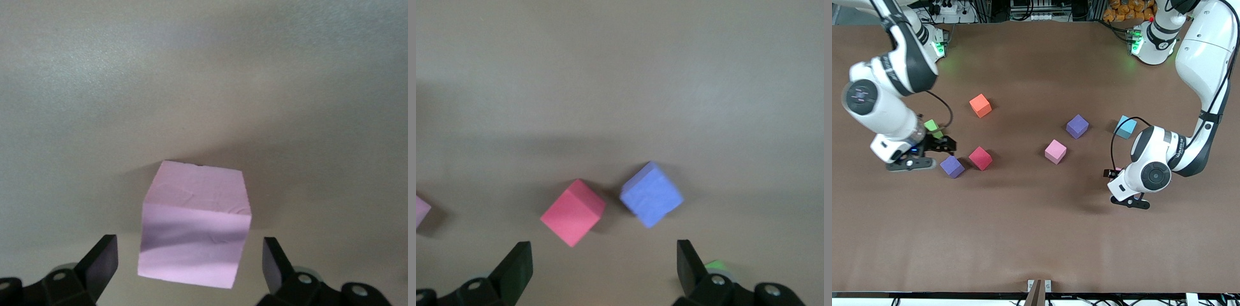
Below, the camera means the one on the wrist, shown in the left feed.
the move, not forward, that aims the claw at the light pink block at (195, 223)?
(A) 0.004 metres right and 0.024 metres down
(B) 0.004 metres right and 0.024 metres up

(B) 0.004 metres right and 0.024 metres up

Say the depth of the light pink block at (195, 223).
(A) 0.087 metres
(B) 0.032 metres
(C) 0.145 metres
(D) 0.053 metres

(C) 0.145 metres

